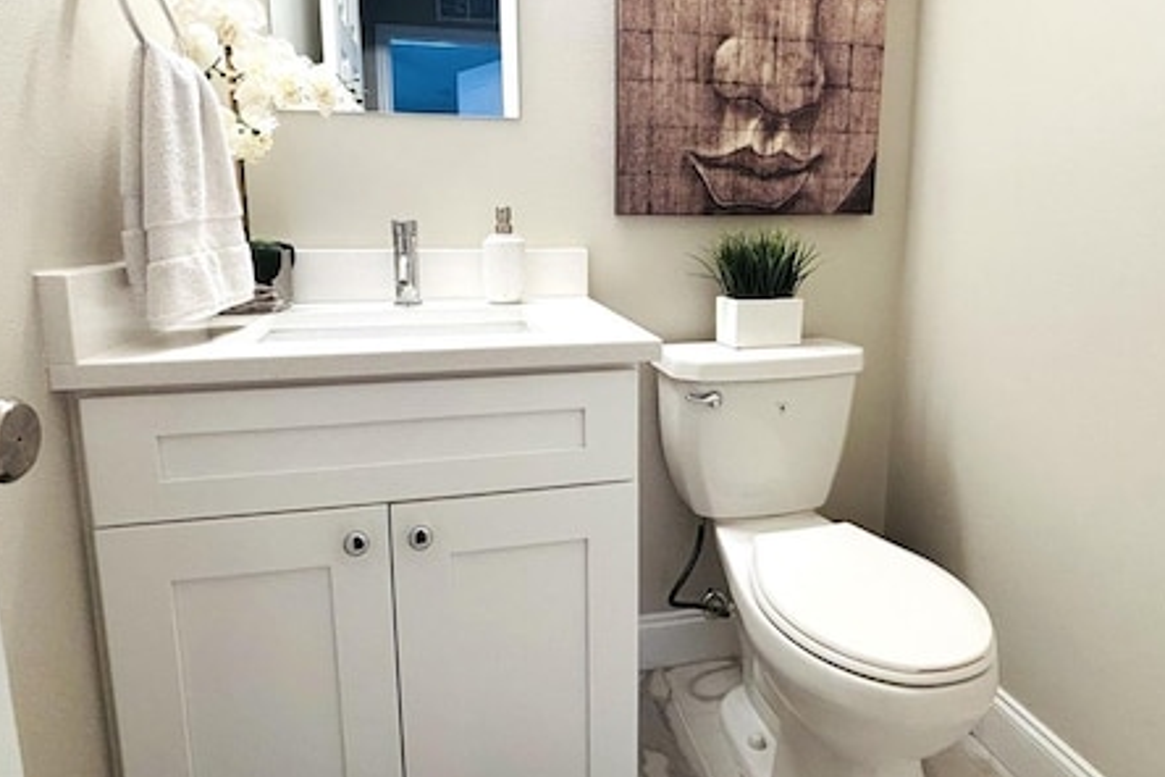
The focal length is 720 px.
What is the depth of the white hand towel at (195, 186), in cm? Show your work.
Edge pixels: (149, 42), (202, 322)
Physical span ≈ 36.4 cm
Span in the image = √((202 − 149)² + (322 − 42)²) = 285 px
Depth = focal length × physical span / span in the image = 720 × 36.4 / 285 = 92.0 cm
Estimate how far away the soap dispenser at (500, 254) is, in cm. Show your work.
Edge pixels: (503, 205), (502, 304)
Physical span ≈ 19.1 cm
Span in the image = √((503 − 502)² + (304 − 205)²) = 99 px
Depth = focal length × physical span / span in the image = 720 × 19.1 / 99 = 138.9 cm
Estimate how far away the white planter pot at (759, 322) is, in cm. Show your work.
Edge pixels: (714, 321), (803, 324)
Physical span ≈ 18.0 cm
Span in the image = √((803 − 714)² + (324 − 321)²) = 89 px
Depth = focal length × physical span / span in the image = 720 × 18.0 / 89 = 145.6 cm
